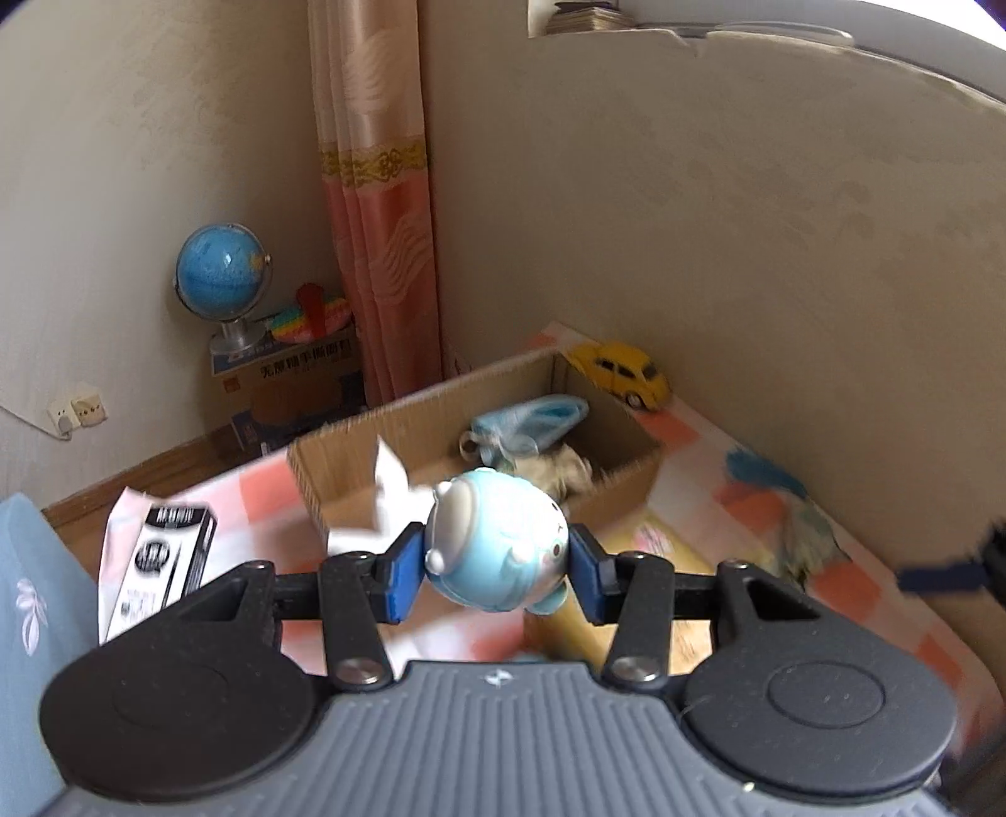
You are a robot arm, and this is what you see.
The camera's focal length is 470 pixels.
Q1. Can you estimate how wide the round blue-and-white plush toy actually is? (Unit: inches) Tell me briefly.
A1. Approximately 1.6 in.

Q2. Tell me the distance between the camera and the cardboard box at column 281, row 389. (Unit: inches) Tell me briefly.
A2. Estimated at 36.5 in.

